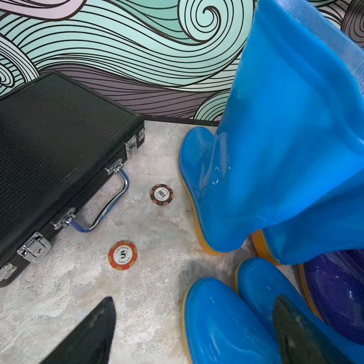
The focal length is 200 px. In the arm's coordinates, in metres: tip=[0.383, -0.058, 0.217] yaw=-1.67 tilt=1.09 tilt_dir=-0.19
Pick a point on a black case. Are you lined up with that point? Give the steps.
Black case: at (17, 163)
Going straight down, the gripper lands at: (166, 326)
Error right in the picture: about -0.217 m
Error up in the picture: about 0.168 m
Picture right, in the arm's axes = (cos(yaw), sin(yaw)) = (cos(-1.67), sin(-1.67)) = (-0.099, -0.995)
Picture up, in the arm's axes = (-sin(yaw), cos(yaw)) = (0.995, -0.099)
Move = error right * picture right + error up * picture up = -0.217 * (-0.099, -0.995) + 0.168 * (0.995, -0.099) = (0.189, 0.199) m
Goal = tip + move = (0.383, -0.058) + (0.189, 0.199) = (0.572, 0.141) m
Distance to move = sqrt(0.189^2 + 0.199^2) = 0.274 m
Lined up (within 0.02 m)? 0.274 >= 0.02, so no
